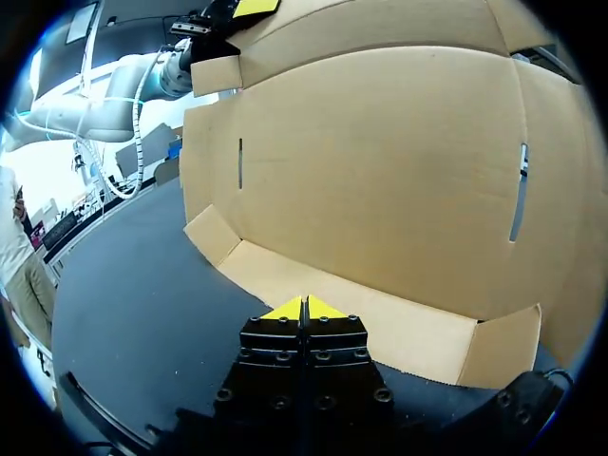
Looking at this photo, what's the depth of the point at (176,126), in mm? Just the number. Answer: 2450
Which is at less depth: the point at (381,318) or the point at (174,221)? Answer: point at (381,318)
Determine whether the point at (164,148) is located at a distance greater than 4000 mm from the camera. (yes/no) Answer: No.
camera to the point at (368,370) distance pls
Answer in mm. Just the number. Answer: 56
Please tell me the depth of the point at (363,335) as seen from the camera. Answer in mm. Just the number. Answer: 71
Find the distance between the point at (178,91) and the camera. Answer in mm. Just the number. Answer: 237
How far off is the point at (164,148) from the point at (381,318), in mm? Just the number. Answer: 3138
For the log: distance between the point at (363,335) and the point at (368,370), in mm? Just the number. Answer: 17
